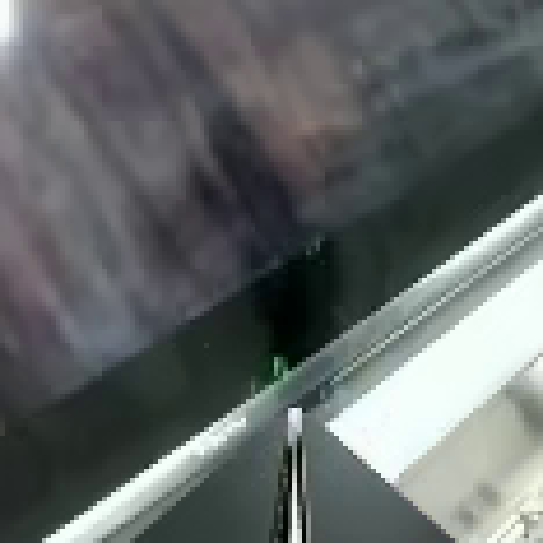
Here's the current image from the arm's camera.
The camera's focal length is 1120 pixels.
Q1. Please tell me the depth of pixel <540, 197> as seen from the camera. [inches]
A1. 22.9 inches

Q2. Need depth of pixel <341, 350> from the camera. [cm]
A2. 48.9 centimetres

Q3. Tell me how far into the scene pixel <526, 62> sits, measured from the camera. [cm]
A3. 58.6 centimetres

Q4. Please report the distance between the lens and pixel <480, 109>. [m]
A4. 0.559 metres

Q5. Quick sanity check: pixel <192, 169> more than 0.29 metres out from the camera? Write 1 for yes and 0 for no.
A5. 1

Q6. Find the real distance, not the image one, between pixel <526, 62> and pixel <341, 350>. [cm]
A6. 20.2 centimetres

